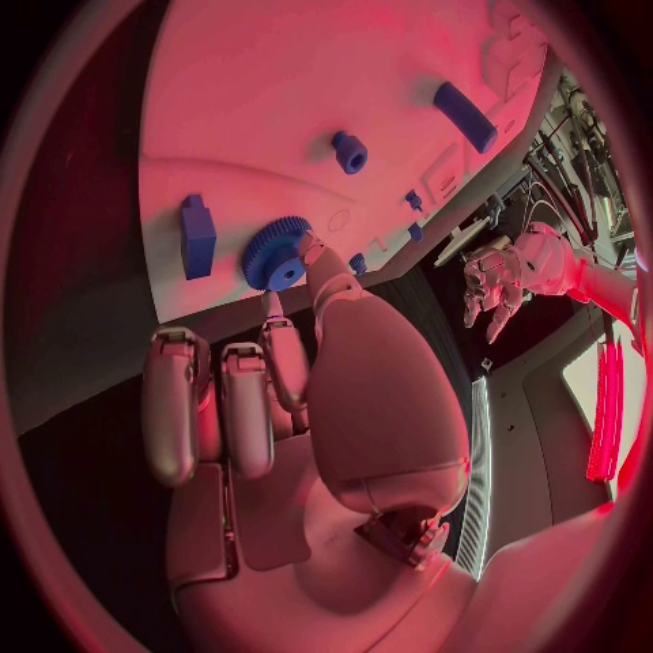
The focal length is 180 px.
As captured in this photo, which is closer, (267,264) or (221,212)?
(221,212)

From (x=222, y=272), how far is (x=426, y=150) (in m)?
0.19

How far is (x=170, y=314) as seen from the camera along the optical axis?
0.392 feet

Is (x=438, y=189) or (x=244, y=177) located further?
(x=438, y=189)

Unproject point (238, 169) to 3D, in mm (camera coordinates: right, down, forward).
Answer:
(-39, -59, 69)

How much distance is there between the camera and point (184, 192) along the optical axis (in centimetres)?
6.1

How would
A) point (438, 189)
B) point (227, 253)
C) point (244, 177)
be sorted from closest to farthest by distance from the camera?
point (244, 177) < point (227, 253) < point (438, 189)

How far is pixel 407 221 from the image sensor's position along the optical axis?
0.783 feet

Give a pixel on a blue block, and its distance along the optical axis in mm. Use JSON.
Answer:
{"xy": [199, 236], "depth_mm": 58}

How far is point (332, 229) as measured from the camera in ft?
0.53

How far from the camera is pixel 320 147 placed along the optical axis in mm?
78

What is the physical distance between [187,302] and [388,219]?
22.6 cm

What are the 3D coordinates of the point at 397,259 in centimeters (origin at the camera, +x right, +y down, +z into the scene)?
(19.0, -13.5, 42.5)

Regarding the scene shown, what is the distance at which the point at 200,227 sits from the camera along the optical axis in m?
0.06

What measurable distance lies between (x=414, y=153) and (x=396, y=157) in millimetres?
23

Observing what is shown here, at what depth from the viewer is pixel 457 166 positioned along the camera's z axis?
0.15 meters

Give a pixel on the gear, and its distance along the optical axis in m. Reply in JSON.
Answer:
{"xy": [278, 253], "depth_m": 0.119}

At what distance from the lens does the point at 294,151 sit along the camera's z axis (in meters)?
0.07

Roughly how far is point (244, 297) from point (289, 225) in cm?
8.5
